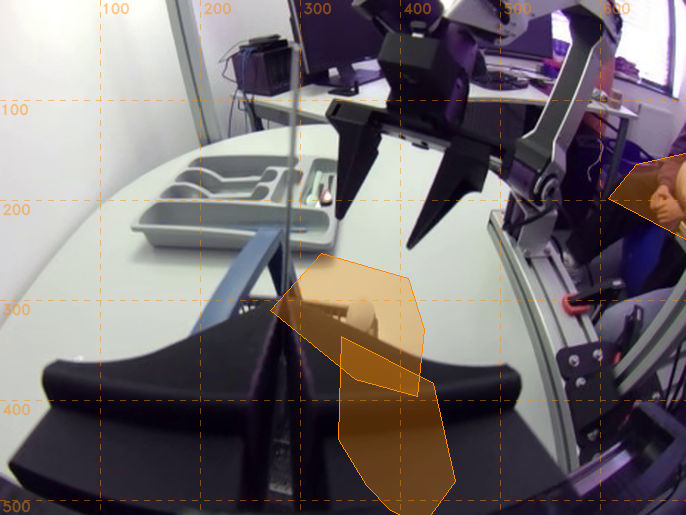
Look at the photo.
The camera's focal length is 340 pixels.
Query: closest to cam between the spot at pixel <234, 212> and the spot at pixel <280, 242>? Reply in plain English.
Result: Going with the spot at pixel <280, 242>.
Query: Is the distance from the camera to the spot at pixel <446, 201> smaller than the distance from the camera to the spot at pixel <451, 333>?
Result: yes
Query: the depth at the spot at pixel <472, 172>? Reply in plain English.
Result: 8.8 inches.
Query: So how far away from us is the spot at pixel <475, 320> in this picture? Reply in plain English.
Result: Roughly 16.1 inches from the viewpoint.
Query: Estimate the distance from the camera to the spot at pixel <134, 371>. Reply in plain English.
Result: Estimated at 1.6 inches.
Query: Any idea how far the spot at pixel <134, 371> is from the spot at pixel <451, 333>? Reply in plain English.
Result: Estimated: 15.8 inches.
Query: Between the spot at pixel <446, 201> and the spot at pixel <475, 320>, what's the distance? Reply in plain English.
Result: Approximately 9.4 inches.
